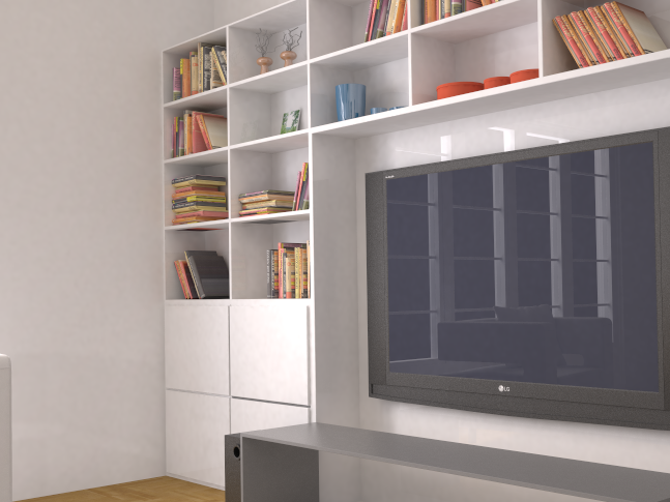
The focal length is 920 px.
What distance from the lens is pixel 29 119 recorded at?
16.0 ft

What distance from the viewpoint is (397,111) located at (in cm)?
396

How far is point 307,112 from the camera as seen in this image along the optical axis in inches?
191

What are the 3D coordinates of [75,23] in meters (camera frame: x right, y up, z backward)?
(-1.42, 1.24, -5.07)

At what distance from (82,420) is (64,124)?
1.61 meters

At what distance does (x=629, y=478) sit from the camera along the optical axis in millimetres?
2908

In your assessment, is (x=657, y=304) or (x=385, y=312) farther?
(x=385, y=312)

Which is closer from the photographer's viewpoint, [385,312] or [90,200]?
[385,312]

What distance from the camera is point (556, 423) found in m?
3.65

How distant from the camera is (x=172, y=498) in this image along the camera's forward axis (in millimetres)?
4718

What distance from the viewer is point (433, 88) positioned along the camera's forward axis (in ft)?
13.1

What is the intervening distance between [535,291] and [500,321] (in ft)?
0.71

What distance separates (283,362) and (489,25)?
186 centimetres

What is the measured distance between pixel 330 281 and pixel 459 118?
3.27 ft

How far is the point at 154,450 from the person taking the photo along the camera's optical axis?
5278mm

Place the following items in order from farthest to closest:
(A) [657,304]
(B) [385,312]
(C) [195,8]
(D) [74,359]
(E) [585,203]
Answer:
(C) [195,8]
(D) [74,359]
(B) [385,312]
(E) [585,203]
(A) [657,304]

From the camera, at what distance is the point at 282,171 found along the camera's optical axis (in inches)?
197

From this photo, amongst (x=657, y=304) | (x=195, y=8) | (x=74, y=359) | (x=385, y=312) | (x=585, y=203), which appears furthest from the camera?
(x=195, y=8)

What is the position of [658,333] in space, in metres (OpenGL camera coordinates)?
(1.15, -0.29, -3.24)

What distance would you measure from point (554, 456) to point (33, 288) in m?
2.89

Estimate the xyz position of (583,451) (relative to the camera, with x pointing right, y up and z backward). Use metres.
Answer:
(0.97, -0.79, -3.55)

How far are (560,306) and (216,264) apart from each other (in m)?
2.36
